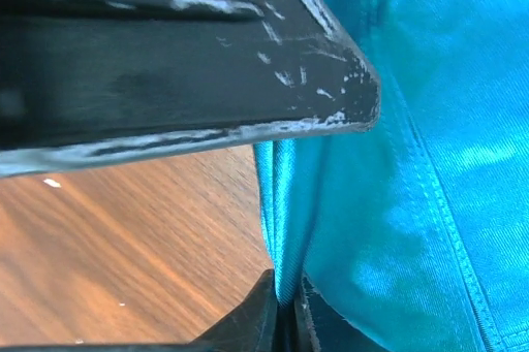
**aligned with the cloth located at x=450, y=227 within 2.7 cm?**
nope

